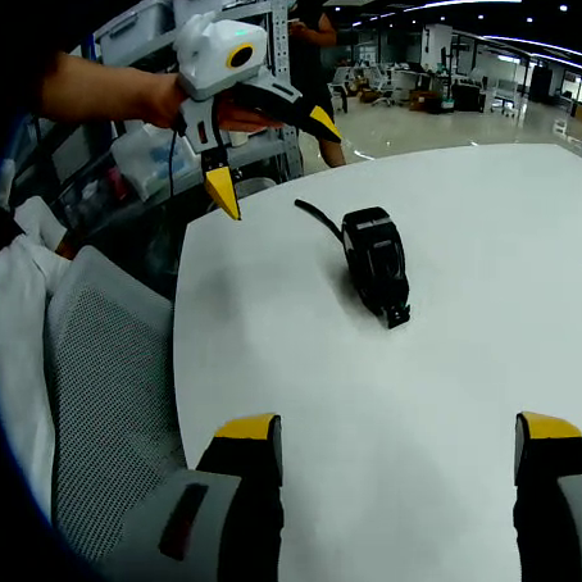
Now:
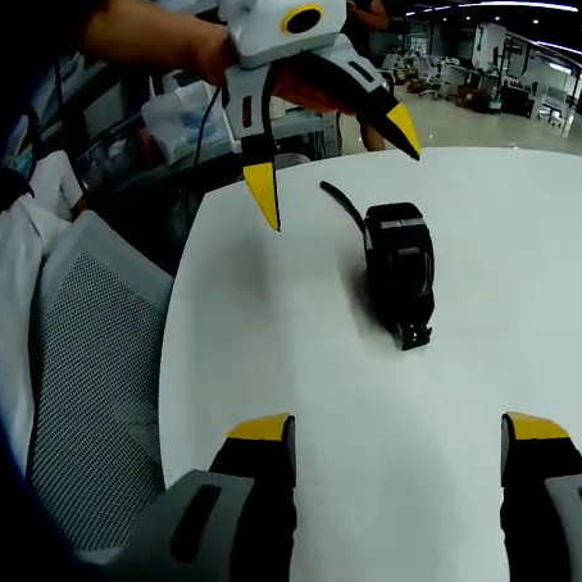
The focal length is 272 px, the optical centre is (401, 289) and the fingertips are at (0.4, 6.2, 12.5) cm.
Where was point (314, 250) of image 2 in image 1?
[298, 259]
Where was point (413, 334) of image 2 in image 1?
[395, 313]
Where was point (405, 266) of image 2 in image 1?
[381, 256]
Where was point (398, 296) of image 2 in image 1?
[378, 283]
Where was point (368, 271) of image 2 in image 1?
[350, 268]
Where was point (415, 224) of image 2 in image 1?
[385, 223]
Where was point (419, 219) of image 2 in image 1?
[387, 218]
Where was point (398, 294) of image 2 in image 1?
[378, 281]
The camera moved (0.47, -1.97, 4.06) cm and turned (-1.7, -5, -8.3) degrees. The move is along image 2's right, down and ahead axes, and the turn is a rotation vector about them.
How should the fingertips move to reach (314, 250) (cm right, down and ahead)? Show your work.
Same point in image 1: (298, 259)
Lens distortion: too large to triangulate
Depth by eye ≈ 29.2 cm
Right of the camera ≈ -9.7 cm
Down from the camera ≈ -4.4 cm
Offset = (right, down, depth) - fingertips = (-9.7, -4.4, 29.2) - (0.4, 6.2, 12.5) = (-10.1, -10.6, 16.7) cm
Between the fingers? no
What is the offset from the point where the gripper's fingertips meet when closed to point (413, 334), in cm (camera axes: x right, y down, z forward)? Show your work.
Same point in image 1: (395, 313)
Lens distortion: small
Without the rotation = (395, 313) rotated by (1.7, 5, 8.3) degrees = (416, 306)
Disparity in y = 306 - 334 = -28 px
Pixels from centre = 306 - 289 = 17 px
Depth = (focal length × move down - pixels from centre × move ahead) / disparity = (272 × (-1.97) - 17 × 4.06) / (-28) = (-535.84 - 69.02) / (-28) = -604.86 / (-28) = 21.6 cm
Right of the camera = (x - centre x) × depth / focal length = (413 - 401) × 21.6 / 272 = 1.0 cm
Down from the camera = (y - centre y) × depth / focal length = (334 - 289) × 21.6 / 272 = 3.6 cm
Offset = (right, down, depth) - fingertips = (1.0, 3.6, 21.6) - (0.4, 6.2, 12.5) = (0.6, -2.6, 9.1) cm
Between the fingers? no
